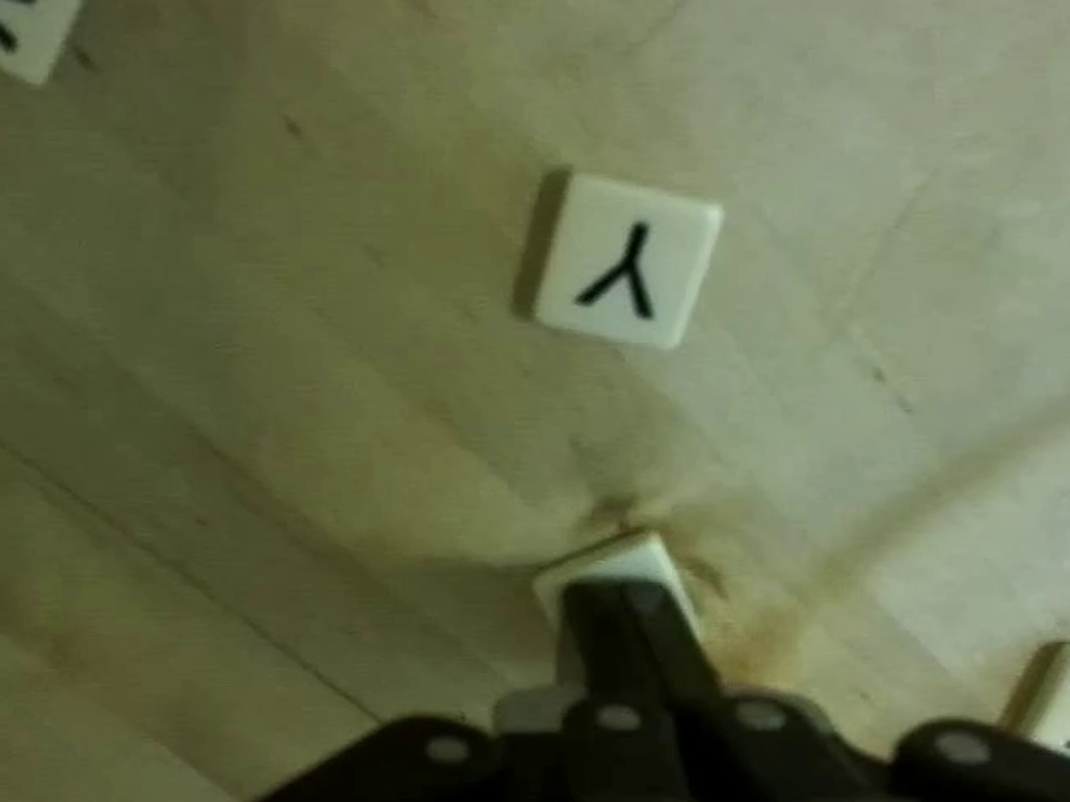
Operator: How much jaw opening does the small pale tile @ <636, 232> require?
Robot: Just about 19mm.
